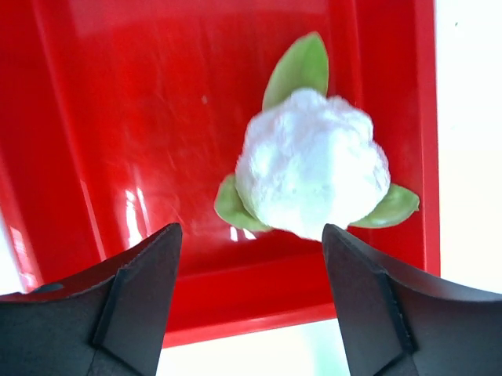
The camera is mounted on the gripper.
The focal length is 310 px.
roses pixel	Not visible.
red tray pixel	(118, 102)
the cauliflower near (311, 164) along-axis distance ahead of gripper	6.2 centimetres.
